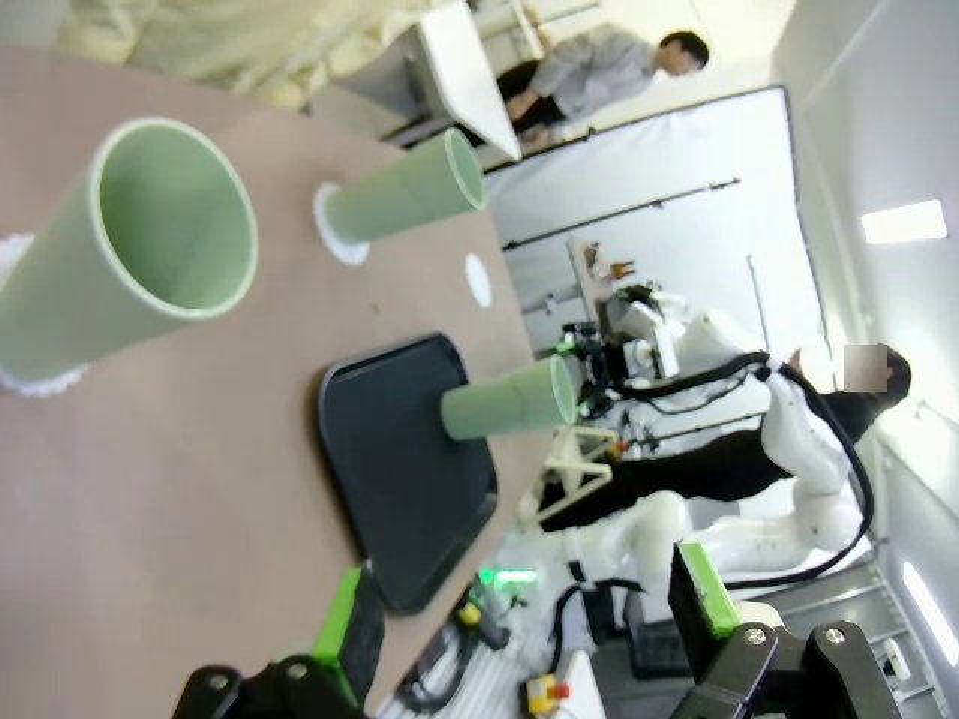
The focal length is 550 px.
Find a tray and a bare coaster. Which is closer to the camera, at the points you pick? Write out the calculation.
Tray: pixel (391, 451), depth ≈ 57.7 cm
Bare coaster: pixel (477, 279), depth ≈ 96.0 cm
Depths: 57.7 < 96.0
Closer to the camera: tray
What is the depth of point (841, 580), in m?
3.28
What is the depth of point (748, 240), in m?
2.60
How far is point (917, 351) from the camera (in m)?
2.52
